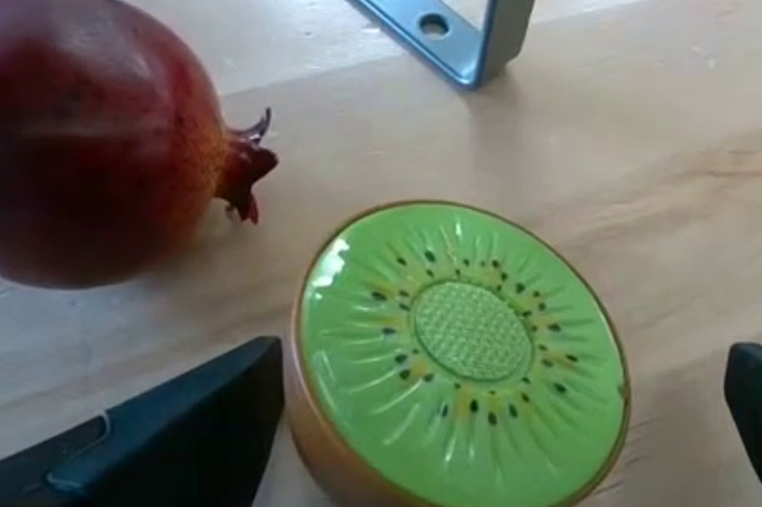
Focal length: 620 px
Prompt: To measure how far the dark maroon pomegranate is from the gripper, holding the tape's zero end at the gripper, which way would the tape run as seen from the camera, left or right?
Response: Left.

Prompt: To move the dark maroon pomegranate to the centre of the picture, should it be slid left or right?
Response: Right.

